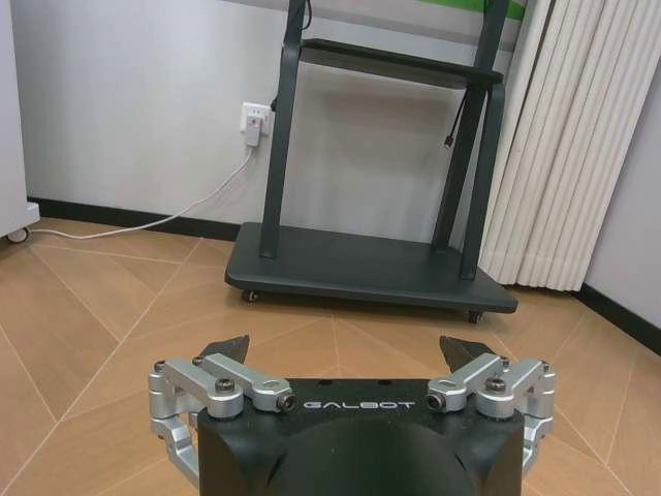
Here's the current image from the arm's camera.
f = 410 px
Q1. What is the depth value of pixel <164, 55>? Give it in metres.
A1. I'd say 1.145 meters.

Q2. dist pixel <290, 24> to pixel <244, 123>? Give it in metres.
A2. I'd say 0.316 meters.

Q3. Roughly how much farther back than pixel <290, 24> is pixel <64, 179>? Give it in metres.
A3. 0.236 meters more distance.

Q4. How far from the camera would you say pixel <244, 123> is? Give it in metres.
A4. That's 1.210 meters.

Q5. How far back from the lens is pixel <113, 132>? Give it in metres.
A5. The depth is 1.207 meters.

